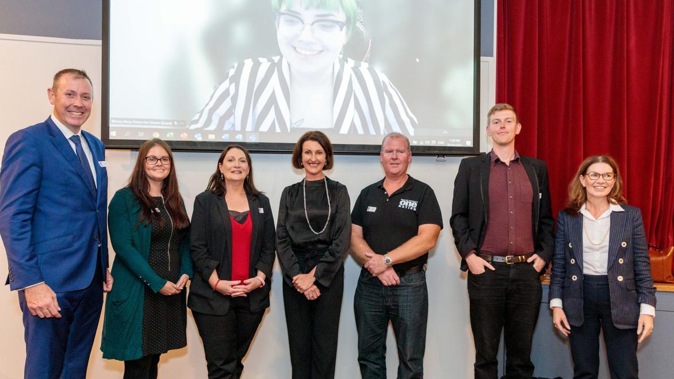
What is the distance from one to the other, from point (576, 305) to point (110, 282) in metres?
2.40

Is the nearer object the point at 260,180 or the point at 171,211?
the point at 171,211

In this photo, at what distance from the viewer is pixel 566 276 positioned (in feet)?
8.12

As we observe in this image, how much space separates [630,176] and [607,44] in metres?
1.01

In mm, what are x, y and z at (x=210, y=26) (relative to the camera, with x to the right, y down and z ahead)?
(-862, -1117, 3132)

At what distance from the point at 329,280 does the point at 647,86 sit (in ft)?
9.36

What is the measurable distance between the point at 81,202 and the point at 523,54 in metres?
3.07

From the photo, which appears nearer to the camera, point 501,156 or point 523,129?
point 501,156

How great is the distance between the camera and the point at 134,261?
224 cm

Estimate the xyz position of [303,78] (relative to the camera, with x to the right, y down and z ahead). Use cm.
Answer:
(-23, -78, 321)

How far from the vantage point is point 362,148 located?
323 cm

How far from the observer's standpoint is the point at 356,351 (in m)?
3.32

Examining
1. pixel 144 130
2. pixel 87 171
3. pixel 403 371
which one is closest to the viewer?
pixel 87 171

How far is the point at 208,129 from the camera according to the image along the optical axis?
3.12m

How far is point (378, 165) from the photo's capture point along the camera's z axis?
3.31 meters

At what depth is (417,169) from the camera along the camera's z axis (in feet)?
11.0

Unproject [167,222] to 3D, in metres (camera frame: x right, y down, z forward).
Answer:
(-0.88, 0.17, 2.38)

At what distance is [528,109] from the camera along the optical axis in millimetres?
3375

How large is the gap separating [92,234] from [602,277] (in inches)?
100

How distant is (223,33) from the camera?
3144 mm

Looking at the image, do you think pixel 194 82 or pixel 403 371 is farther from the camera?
pixel 194 82

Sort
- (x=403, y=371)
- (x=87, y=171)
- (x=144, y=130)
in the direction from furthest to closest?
(x=144, y=130) > (x=403, y=371) > (x=87, y=171)

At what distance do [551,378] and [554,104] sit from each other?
1.96 metres
